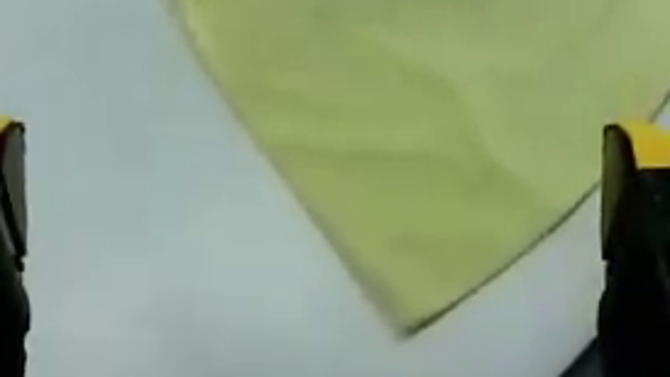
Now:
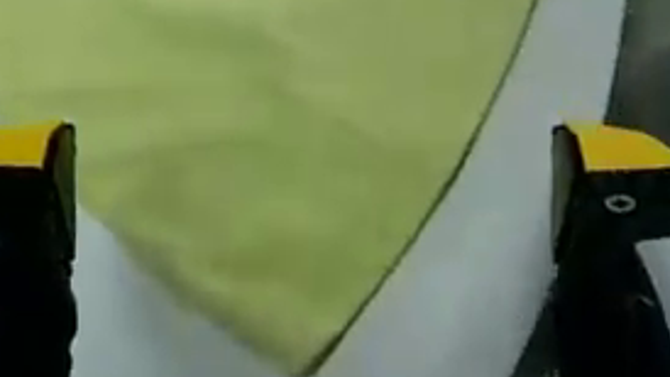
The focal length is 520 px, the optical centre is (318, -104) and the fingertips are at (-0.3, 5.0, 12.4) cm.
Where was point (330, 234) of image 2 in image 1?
[463, 237]
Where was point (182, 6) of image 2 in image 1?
[392, 52]
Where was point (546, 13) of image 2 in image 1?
[669, 115]
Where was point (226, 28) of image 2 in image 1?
[423, 76]
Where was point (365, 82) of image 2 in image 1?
[518, 135]
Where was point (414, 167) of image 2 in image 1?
[539, 202]
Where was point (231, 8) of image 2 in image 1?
[429, 62]
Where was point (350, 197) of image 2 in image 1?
[486, 213]
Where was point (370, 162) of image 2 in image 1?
[507, 192]
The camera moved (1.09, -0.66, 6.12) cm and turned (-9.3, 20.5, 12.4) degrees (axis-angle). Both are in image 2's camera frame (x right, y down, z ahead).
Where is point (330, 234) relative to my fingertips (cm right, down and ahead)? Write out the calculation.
In image 1: (463, 237)
Lens distortion: significant, but it mostly cancels in the depth
Corrected for the turn = (463, 237) rotated by (9.3, -20.5, -12.4) degrees = (323, 99)
Parallax in y = 99 − 234 = -135 px
Pixels from centre = 99 − (-104) = 203 px
Depth = (focal length × move down − pixels from centre × move ahead) / parallax = (520 × (-0.66) − 203 × 6.12) / (-135) = (-343.2 − 1242.36) / (-135) = -1585.56 / (-135) = 11.7 cm
Right of the camera ≈ 0.3 cm
Down from the camera ≈ 9.0 cm
Offset = (right, down, depth) − fingertips = (0.3, 9.0, 11.7) − (-0.3, 5.0, 12.4) = (0.6, 4.0, -0.7) cm
If I closed now, would that point be between the fingertips? no
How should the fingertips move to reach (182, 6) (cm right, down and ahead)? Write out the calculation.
In image 1: (392, 52)
Lens distortion: too large to triangulate
Estimated depth ≈ 19.0 cm
Right of the camera ≈ -5.2 cm
Down from the camera ≈ 4.1 cm
Offset = (right, down, depth) − fingertips = (-5.2, 4.1, 19.0) − (-0.3, 5.0, 12.4) = (-4.9, -0.9, 6.6) cm
If I closed now, would that point be between the fingertips? no
